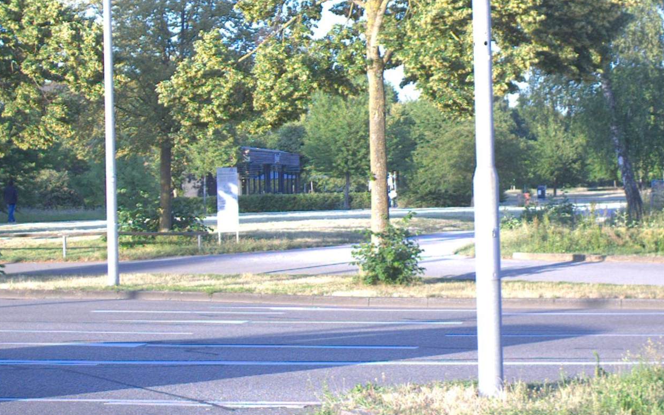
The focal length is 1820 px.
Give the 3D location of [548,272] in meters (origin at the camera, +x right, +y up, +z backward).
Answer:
(4.01, -1.19, -33.97)

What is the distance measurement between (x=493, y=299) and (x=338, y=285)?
4.32 m

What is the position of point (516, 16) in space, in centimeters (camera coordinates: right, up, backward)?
(288, 296, -2854)

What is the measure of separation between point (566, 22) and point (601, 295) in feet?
16.8

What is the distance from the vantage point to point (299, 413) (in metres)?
12.8

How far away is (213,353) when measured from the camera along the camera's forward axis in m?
18.9

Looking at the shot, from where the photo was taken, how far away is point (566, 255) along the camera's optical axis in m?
37.0

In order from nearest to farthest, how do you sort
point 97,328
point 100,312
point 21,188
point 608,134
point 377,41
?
point 97,328 < point 100,312 < point 377,41 < point 608,134 < point 21,188

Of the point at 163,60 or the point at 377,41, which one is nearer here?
the point at 377,41

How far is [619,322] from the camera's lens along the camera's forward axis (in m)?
23.4

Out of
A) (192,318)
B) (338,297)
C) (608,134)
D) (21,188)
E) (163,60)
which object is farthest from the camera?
(21,188)

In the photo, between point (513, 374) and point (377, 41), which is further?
point (377, 41)

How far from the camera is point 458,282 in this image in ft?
107

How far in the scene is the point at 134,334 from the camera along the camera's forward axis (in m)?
21.9

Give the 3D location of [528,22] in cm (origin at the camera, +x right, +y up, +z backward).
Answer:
(310, 291, -2894)

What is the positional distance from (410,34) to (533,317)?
715 centimetres

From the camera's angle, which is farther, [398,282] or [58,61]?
[58,61]

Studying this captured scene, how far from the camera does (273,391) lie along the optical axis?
14.6m

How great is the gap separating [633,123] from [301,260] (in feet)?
73.4

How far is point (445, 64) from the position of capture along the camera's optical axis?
2883 centimetres

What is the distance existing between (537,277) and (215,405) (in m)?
19.8

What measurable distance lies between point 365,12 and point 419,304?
270 inches

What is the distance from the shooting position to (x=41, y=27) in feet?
114
